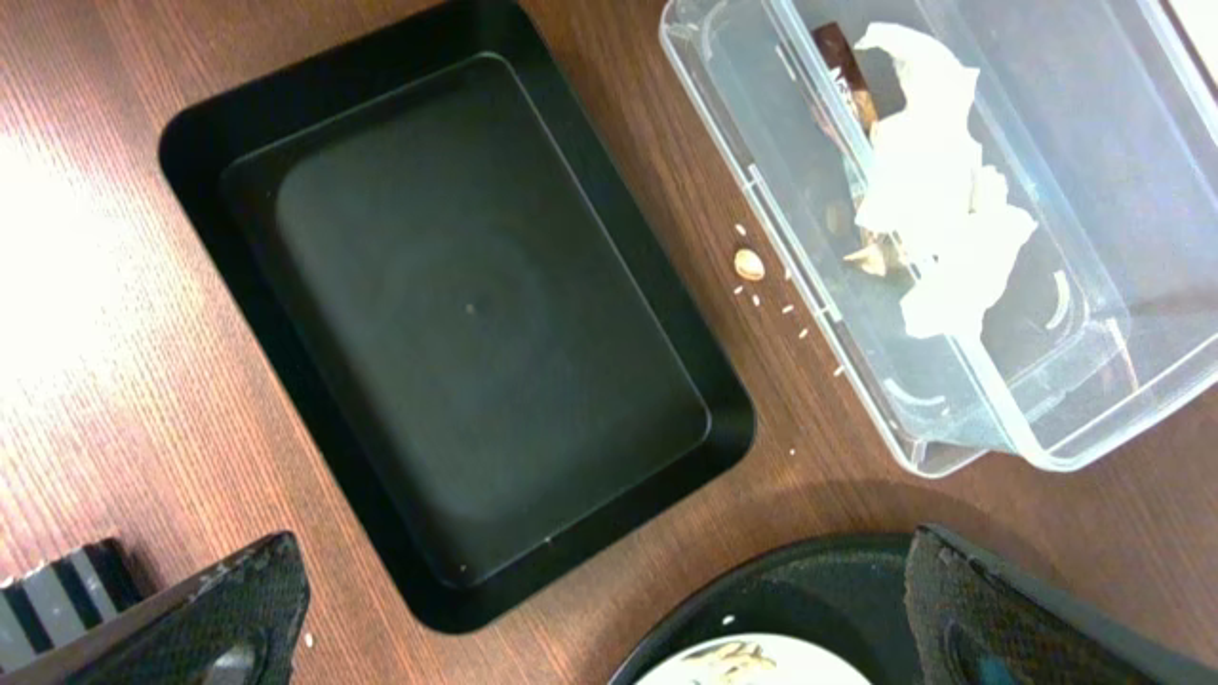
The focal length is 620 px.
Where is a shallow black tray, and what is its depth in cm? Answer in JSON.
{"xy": [514, 387], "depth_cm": 32.9}
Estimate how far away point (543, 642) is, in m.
0.318
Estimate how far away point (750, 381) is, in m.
0.356
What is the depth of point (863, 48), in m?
0.386
